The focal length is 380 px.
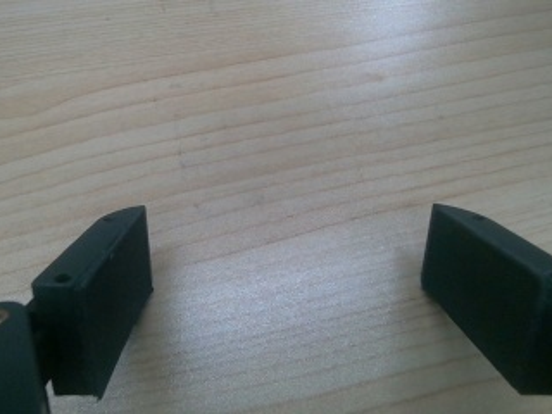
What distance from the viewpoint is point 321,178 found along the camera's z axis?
0.415ft

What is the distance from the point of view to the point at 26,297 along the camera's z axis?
0.101 metres

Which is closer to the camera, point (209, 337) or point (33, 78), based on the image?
point (209, 337)

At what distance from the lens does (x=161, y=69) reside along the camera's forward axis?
0.145 metres

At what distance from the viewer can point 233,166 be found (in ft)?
0.415

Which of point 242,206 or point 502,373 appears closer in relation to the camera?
point 502,373

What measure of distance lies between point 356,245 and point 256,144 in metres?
0.049

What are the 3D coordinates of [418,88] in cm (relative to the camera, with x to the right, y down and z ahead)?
(5.4, -4.5, 14.8)

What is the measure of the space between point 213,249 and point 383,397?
61 mm

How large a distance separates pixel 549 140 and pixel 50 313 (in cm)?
16.2

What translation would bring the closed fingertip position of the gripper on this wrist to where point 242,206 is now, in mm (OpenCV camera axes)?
(-12, -8, 6)

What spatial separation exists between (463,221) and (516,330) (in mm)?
24

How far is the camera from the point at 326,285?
110 mm

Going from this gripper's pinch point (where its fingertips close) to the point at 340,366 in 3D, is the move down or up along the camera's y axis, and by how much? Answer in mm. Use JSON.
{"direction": "down", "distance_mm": 35}

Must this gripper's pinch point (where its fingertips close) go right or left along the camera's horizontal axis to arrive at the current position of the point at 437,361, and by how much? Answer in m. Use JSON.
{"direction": "right", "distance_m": 0.042}

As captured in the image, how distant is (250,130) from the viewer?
134 mm

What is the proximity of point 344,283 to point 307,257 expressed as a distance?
1.3cm

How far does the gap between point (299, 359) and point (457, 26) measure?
0.153 meters

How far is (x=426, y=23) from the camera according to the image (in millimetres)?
166

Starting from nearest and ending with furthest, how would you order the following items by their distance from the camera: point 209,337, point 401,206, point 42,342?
point 42,342
point 209,337
point 401,206

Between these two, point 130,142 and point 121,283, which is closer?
point 121,283

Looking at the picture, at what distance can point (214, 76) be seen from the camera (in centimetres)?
14.5

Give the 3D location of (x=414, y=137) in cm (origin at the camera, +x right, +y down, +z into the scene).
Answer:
(4.9, -2.5, 13.7)

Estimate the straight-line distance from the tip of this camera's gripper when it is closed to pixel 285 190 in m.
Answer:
0.016

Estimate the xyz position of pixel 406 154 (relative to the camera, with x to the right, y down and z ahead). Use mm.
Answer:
(45, -18, 133)

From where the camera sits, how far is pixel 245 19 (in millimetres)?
162

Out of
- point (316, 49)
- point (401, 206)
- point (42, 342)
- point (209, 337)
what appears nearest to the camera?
point (42, 342)
